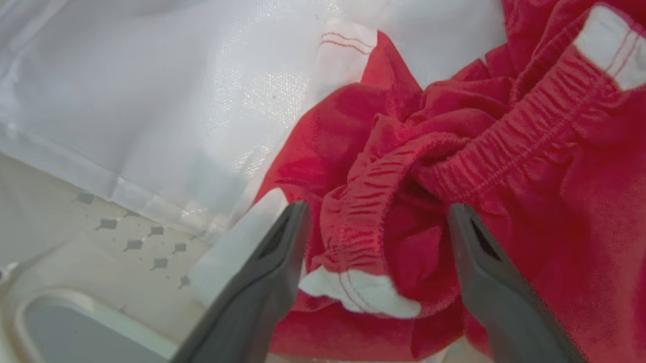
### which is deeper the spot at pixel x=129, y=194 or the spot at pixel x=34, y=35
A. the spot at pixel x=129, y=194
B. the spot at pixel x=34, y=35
A. the spot at pixel x=129, y=194

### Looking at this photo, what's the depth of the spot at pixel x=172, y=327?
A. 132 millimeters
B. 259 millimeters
A. 132 millimeters

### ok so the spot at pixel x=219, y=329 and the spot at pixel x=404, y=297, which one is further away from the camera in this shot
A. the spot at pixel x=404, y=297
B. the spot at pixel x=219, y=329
A. the spot at pixel x=404, y=297

